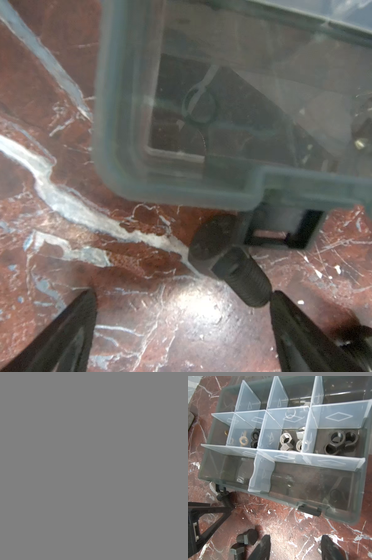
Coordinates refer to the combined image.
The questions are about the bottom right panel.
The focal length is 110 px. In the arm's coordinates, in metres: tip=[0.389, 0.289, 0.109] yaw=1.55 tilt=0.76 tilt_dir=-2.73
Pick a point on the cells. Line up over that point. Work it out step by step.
Cells: at (339, 417)
Going straight down, the gripper lands at: (315, 521)
Error right in the picture ≈ 0.049 m
Error up in the picture ≈ 0.140 m
Picture right, in the arm's axes = (cos(yaw), sin(yaw)) = (cos(1.55), sin(1.55)) = (0.021, 1.000)
Picture up, in the arm's axes = (-sin(yaw), cos(yaw)) = (-1.000, 0.021)
Move = error right × picture right + error up × picture up = 0.049 × (0.021, 1.000) + 0.140 × (-1.000, 0.021) = (-0.139, 0.052) m
Goal = tip + move = (0.389, 0.289) + (-0.139, 0.052) = (0.250, 0.341) m
Distance to move = √((-0.139)² + 0.052²) = 0.148 m
Already lined up (within 0.02 m)? 0.148 ≥ 0.02, so no
